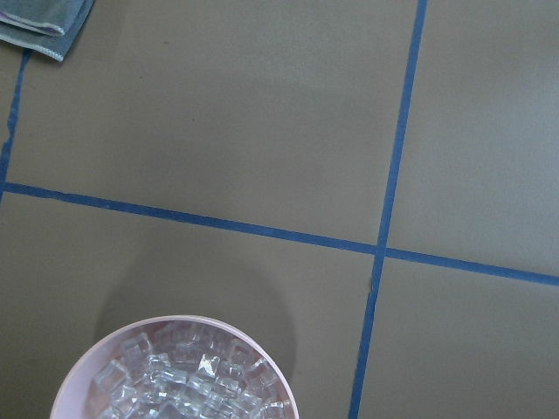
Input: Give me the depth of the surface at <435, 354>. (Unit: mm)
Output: It's about 429 mm away.
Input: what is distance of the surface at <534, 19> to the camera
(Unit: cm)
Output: Somewhere near 44.5 cm.
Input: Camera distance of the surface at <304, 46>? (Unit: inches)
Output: About 17.1 in.
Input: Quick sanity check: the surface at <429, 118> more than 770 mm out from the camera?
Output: no
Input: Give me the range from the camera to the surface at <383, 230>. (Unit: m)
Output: 0.431 m.
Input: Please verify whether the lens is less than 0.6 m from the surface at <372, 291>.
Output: yes
